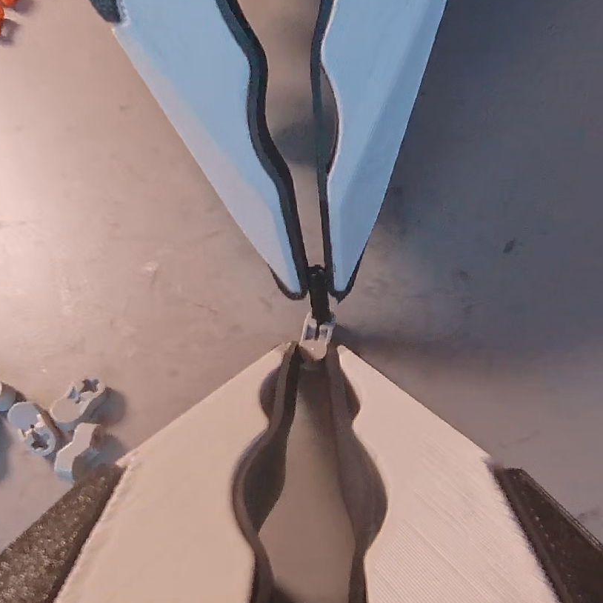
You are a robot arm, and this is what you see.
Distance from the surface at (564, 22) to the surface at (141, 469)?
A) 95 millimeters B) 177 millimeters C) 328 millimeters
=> B)
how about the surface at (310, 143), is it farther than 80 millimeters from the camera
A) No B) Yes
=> B)
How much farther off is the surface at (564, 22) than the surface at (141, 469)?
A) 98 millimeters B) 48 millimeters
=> A)
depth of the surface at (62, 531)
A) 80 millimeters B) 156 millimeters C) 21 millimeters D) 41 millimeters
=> A)
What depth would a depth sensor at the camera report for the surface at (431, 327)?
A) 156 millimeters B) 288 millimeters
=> A)
